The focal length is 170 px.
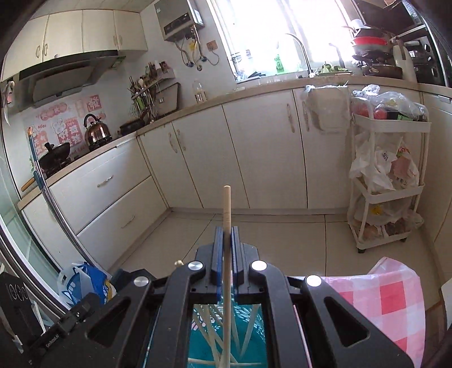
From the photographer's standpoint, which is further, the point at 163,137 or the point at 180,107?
the point at 180,107

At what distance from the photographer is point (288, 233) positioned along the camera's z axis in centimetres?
91.4

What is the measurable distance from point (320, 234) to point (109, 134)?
5.474 feet

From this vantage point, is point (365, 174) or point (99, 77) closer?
point (365, 174)

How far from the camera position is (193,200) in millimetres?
1335

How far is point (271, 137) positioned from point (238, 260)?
83.8 centimetres

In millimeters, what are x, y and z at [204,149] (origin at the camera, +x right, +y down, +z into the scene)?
(-140, -252, 1060)

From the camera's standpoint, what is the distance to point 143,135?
3.855ft

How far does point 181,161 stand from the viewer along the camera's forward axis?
3.878ft

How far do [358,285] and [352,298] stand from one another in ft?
0.087

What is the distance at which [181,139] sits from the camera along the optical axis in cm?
107.9

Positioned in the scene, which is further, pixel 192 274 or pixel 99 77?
pixel 99 77

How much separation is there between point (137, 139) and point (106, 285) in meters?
1.077

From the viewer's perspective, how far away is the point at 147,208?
129.2cm

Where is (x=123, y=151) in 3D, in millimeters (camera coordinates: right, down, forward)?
(-761, -282, 1090)

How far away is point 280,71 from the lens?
105.2 cm

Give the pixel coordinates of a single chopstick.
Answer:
(227, 209)

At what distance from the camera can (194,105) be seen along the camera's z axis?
909 mm
